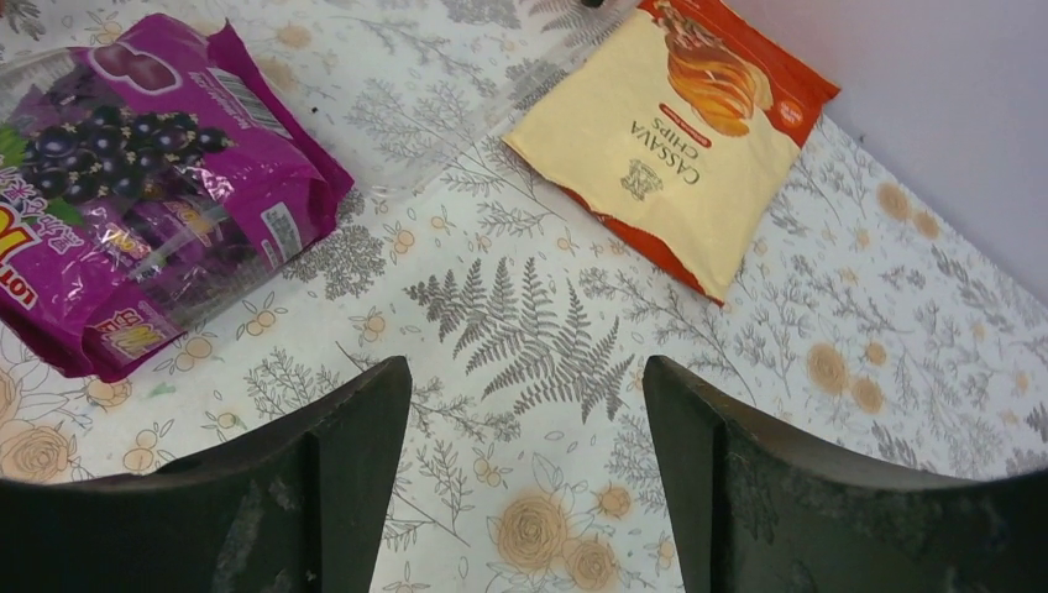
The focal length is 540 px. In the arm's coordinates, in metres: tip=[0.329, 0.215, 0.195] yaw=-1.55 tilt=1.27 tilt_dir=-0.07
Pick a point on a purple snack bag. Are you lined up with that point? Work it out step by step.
Purple snack bag: at (172, 188)
Spot straight below the gripper: (442, 446)
Error right in the image ~ -0.137 m
Error up in the image ~ 0.098 m
Image right, in the arm's axes = (cos(yaw), sin(yaw)) = (cos(-1.55), sin(-1.55)) = (0.021, -1.000)
Image up, in the arm's axes = (-sin(yaw), cos(yaw)) = (1.000, 0.021)
Move = error right * image right + error up * image up = -0.137 * (0.021, -1.000) + 0.098 * (1.000, 0.021) = (0.095, 0.139) m
Goal = tip + move = (0.329, 0.215) + (0.095, 0.139) = (0.424, 0.354) m
Length of the move = sqrt(0.095**2 + 0.139**2) = 0.168 m
Lined up (within 0.02 m)? 0.168 >= 0.02, so no
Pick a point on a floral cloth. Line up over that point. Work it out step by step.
Floral cloth: at (875, 336)
Spot straight below the gripper: (442, 446)
Error right in the image ~ 0.352 m
Error up in the image ~ 0.098 m
Image right, in the arm's axes = (cos(yaw), sin(yaw)) = (cos(-1.55), sin(-1.55)) = (0.021, -1.000)
Image up, in the arm's axes = (-sin(yaw), cos(yaw)) = (1.000, 0.021)
Move = error right * image right + error up * image up = 0.352 * (0.021, -1.000) + 0.098 * (1.000, 0.021) = (0.105, -0.350) m
Goal = tip + move = (0.329, 0.215) + (0.105, -0.350) = (0.434, -0.135) m
Length of the move = sqrt(0.105**2 + (-0.350)**2) = 0.365 m
Already lined up (within 0.02 m)? 0.365 >= 0.02, so no
